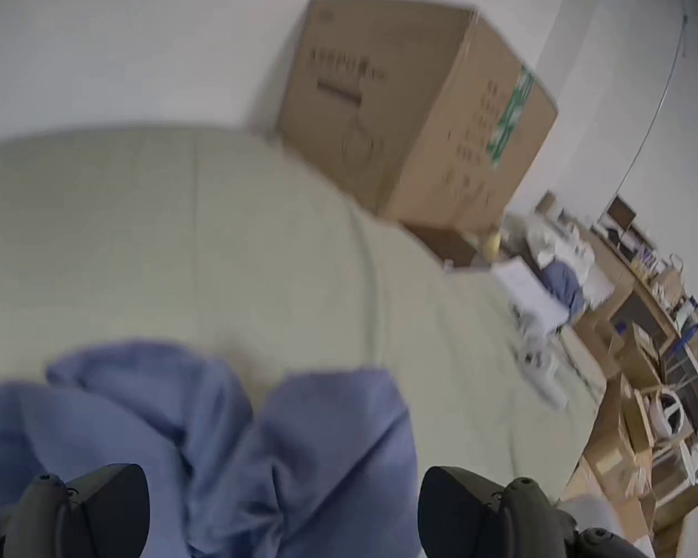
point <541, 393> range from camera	0.463 meters
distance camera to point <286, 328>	0.333 meters
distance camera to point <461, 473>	0.083 meters
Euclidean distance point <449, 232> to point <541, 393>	0.494 meters
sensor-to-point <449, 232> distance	0.842 meters
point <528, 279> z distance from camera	0.770 meters
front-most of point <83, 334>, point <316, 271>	Point <83, 334>
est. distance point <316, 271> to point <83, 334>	0.302 meters
